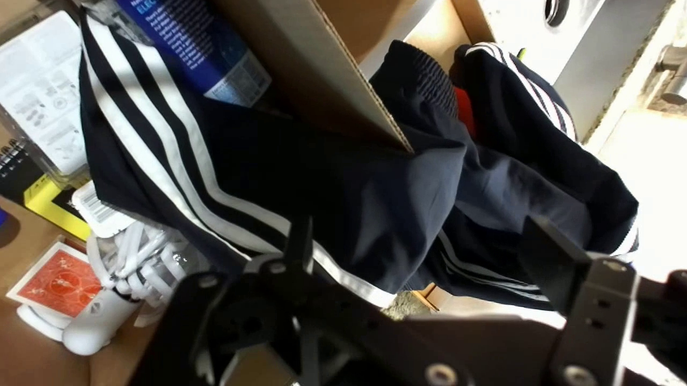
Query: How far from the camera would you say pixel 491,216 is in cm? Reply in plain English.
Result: The camera is 41.3 cm from pixel 491,216.
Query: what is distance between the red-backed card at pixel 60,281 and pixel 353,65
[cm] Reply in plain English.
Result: 36.8 cm or so.
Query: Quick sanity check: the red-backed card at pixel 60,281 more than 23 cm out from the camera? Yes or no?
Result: yes
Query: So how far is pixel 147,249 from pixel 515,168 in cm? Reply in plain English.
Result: Straight line: 35.8 cm.
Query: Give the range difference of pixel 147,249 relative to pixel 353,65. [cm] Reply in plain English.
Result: Pixel 147,249 sits 13.3 cm further back.
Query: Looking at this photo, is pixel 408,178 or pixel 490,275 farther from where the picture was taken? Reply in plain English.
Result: It would be pixel 490,275.
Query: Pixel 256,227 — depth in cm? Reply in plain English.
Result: Around 25.6 cm.
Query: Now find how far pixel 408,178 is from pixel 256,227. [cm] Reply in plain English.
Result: Estimated: 10.2 cm.
